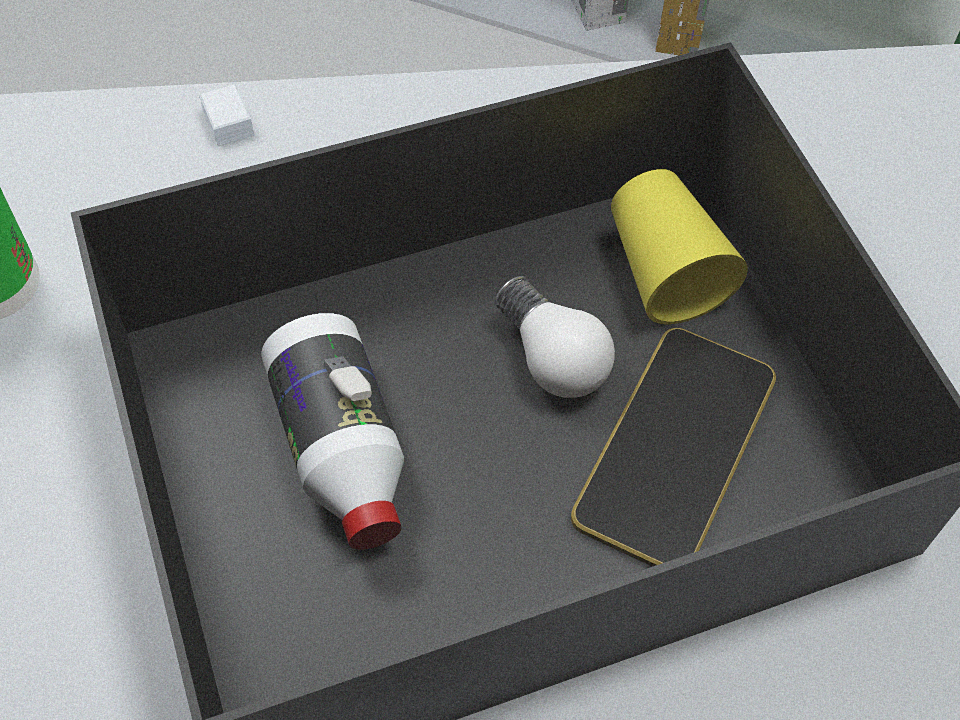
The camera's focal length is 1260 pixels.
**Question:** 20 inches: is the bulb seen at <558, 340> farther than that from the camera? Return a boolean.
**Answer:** True

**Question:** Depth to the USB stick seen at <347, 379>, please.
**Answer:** ~27.0 inches

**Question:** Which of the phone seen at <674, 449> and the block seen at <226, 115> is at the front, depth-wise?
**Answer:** The phone

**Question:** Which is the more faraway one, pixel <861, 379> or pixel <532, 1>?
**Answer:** Pixel <532, 1>

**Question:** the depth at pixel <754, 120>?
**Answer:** ~29.7 inches

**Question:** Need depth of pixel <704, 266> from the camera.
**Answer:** ~31.4 inches

